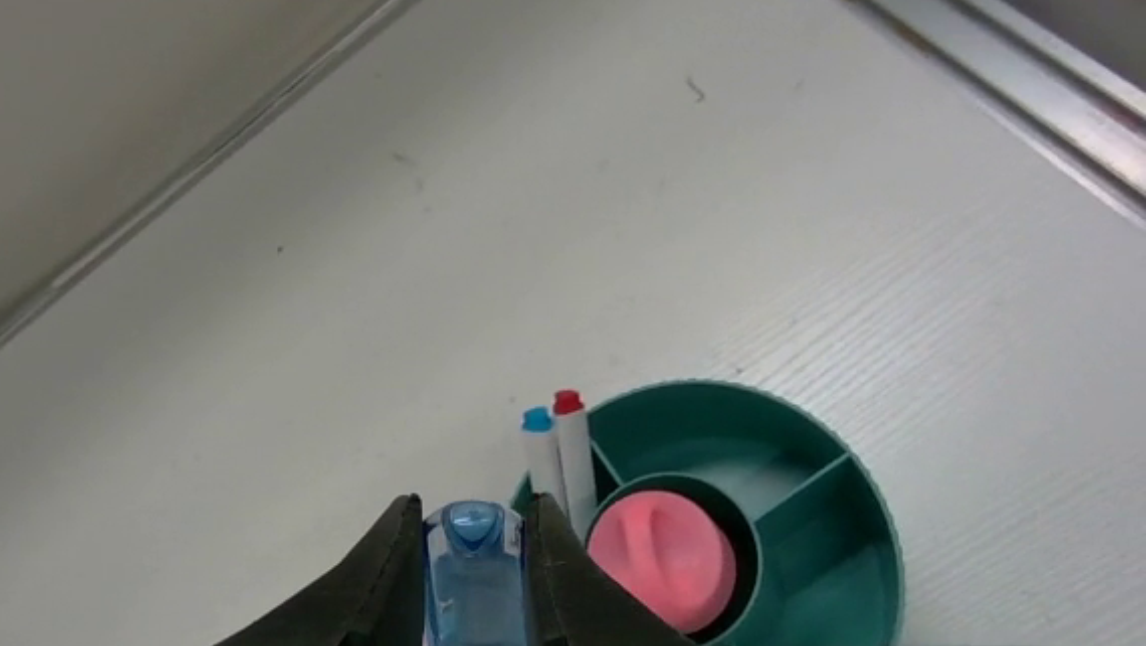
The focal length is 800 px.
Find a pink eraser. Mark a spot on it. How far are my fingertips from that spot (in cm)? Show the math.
Where the fingertips would meet: pixel (478, 513), depth ≈ 14.9 cm
Pink eraser: pixel (656, 544), depth ≈ 23.1 cm
Forward = object depth - fingertip depth = 23.1 - 14.9 = 8.2 cm
Right of the fingertips ≈ 4.9 cm
Down from the fingertips ≈ 2.0 cm
Straight-line distance = sqrt(forward^2 + right^2 + down^2) = sqrt(8.2^2 + 4.9^2 + 2.0^2) = 9.8 cm
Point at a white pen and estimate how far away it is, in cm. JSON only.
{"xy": [535, 425], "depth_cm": 31.0}
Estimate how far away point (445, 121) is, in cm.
54.1
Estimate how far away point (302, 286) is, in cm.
54.1
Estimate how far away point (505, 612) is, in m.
0.158
